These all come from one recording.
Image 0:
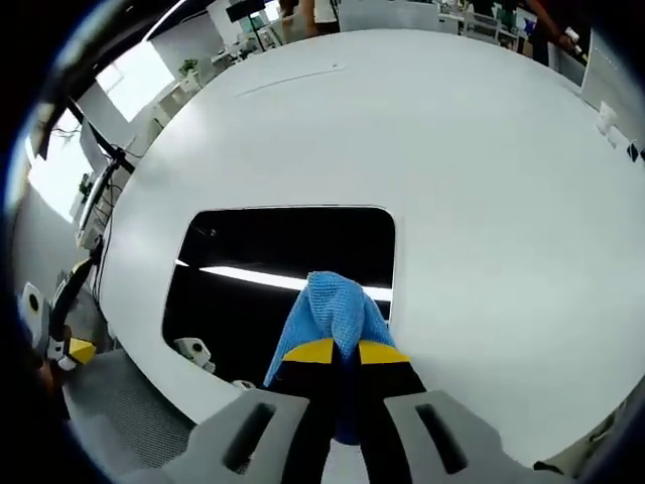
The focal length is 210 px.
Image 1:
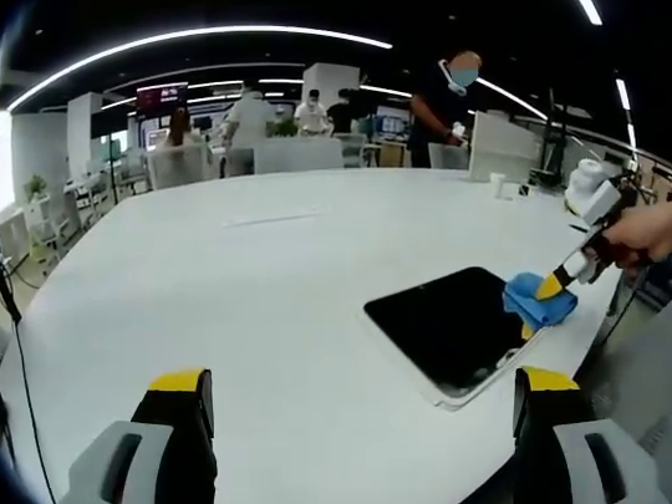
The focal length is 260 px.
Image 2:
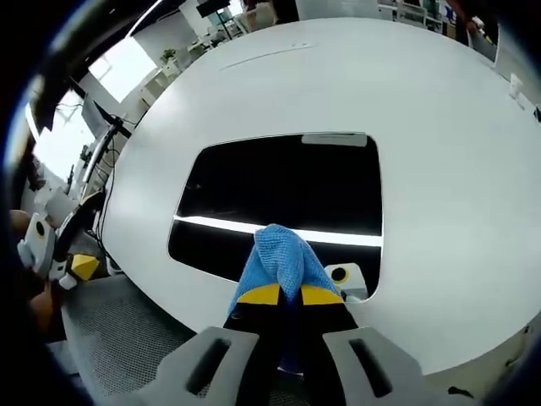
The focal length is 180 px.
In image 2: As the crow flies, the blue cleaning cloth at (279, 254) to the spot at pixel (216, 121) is 26 cm.
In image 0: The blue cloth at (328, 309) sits 10 cm from the camera.
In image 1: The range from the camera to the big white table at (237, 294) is 35 cm.
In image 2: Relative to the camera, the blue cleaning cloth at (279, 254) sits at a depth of 10 cm.
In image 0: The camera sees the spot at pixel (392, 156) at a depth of 19 cm.
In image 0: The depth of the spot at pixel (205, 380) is 14 cm.
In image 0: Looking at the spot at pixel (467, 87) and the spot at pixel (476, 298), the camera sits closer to the spot at pixel (476, 298).
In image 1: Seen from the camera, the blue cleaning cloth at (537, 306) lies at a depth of 27 cm.
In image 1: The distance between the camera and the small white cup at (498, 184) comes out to 98 cm.
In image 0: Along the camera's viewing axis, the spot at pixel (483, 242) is 14 cm out.
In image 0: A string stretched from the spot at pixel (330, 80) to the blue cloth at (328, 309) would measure 40 cm.
